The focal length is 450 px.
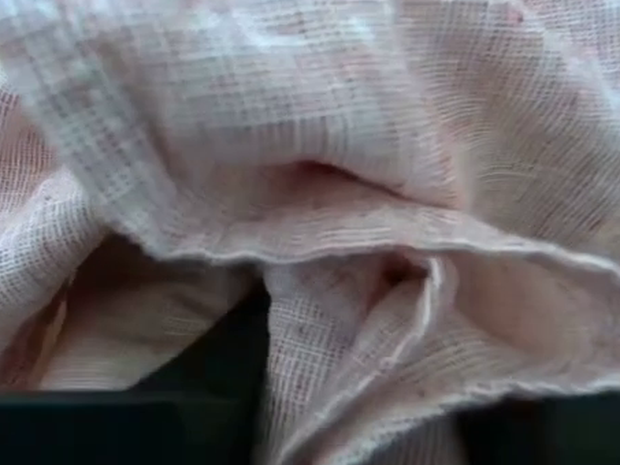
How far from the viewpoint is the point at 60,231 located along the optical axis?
76 millimetres

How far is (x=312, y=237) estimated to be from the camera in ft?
0.24

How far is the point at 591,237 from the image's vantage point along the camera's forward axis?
0.09 metres

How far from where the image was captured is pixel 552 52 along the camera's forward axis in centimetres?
8.7

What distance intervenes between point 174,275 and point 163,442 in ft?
0.18

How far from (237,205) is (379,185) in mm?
26

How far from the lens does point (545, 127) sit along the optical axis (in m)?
0.09

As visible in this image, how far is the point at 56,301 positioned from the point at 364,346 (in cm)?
6.2

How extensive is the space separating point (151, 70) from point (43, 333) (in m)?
0.06

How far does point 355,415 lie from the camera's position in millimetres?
68

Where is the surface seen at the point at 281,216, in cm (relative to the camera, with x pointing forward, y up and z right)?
(7.9, 0.3, -0.5)

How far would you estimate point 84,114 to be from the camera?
6.8cm

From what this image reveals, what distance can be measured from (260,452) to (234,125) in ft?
0.17

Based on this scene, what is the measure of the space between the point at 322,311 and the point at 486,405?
2.8cm

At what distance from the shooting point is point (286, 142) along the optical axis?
72 mm

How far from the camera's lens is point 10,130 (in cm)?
9.2

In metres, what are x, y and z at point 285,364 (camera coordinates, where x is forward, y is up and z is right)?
(0.073, -0.022, -0.004)

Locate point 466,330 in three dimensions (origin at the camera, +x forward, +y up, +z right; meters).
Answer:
(0.075, -0.016, 0.026)
